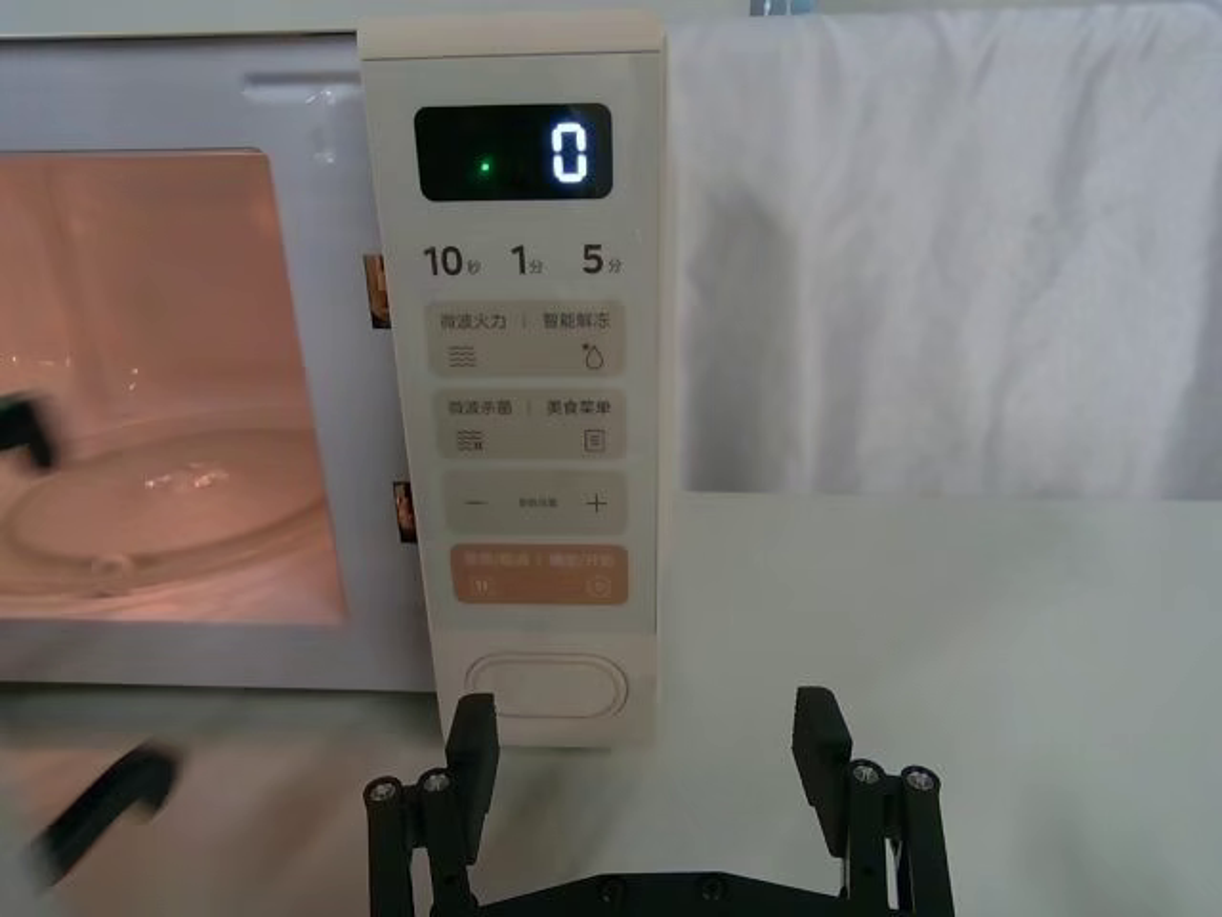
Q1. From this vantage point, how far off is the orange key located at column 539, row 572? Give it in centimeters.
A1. about 24.8 cm

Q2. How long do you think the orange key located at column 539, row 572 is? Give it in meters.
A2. about 0.058 m

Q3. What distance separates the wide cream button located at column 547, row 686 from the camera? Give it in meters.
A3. about 0.267 m

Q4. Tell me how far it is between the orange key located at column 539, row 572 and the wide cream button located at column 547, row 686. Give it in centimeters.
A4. about 4.7 cm

